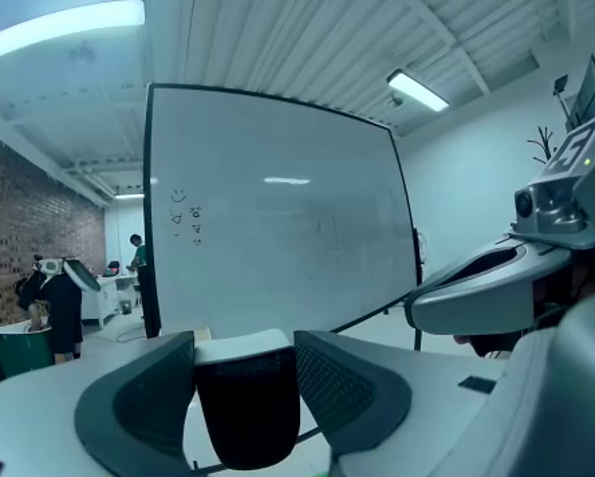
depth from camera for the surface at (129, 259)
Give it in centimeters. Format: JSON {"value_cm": 315.3}
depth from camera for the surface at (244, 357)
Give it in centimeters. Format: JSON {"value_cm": 9.2}
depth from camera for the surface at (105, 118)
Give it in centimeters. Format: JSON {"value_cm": 155.2}
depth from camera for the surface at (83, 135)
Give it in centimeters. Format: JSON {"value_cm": 159.6}
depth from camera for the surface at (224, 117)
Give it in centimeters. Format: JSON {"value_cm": 56.0}
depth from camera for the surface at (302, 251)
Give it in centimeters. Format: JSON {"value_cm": 66.7}
